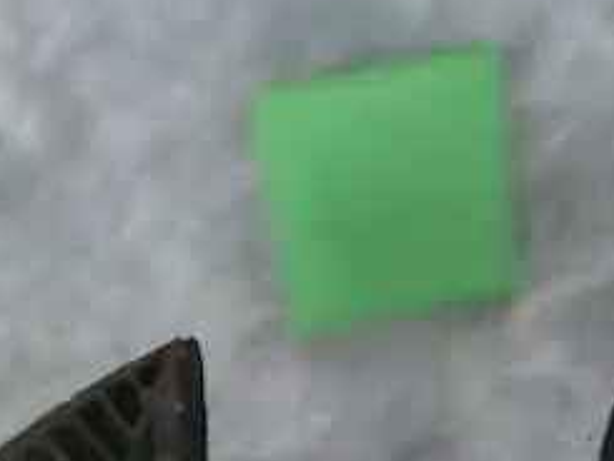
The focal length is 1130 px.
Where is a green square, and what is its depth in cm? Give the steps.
Pixel: (389, 189)
Edges: (370, 65), (412, 317)
Apparent size = √((412 − 370)² + (317 − 65)²) = 255 px
Real size ≈ 3.8 cm
Depth = focal length × real size ÷ apparent size = 1130 × 3.8 ÷ 255 = 16.8 cm
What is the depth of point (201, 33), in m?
0.164
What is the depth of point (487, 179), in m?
0.167
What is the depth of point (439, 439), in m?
0.184
